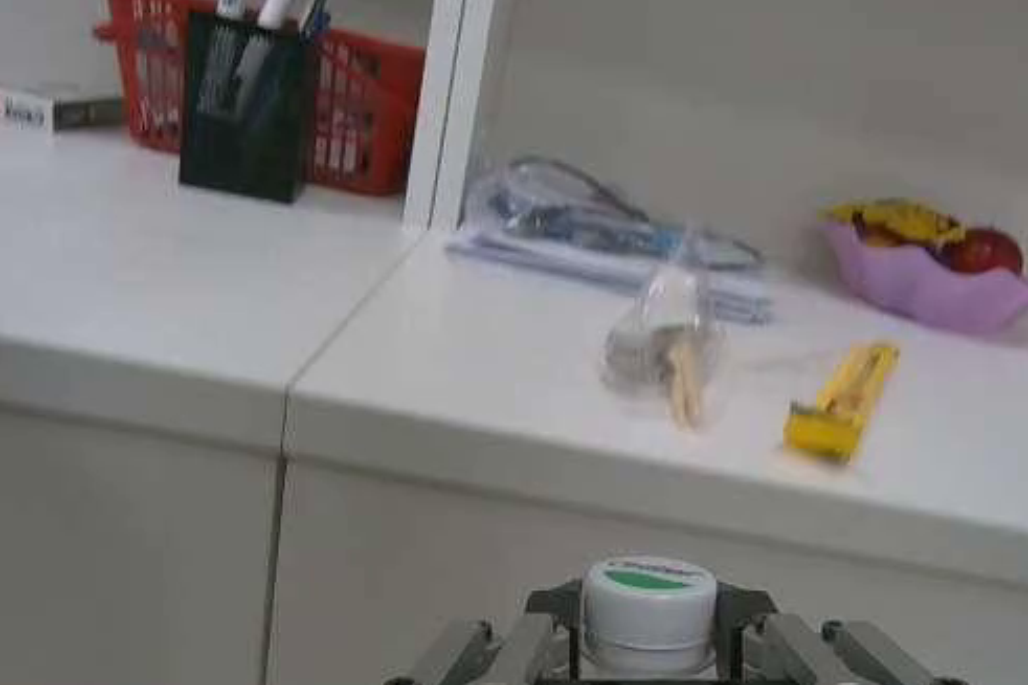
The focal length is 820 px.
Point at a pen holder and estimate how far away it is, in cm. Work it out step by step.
Location: (250, 74)
Endpoints: (236, 190), (253, 26)
Size in the image = sqrt((253 - 236)**2 + (190 - 26)**2) = 165 px
Actual size ~ 10.3 cm
Depth = focal length * actual size / size in the image = 820 * 10.3 / 165 = 51.2 cm
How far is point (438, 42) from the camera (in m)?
0.544
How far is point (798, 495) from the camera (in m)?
0.310
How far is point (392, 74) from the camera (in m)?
0.608
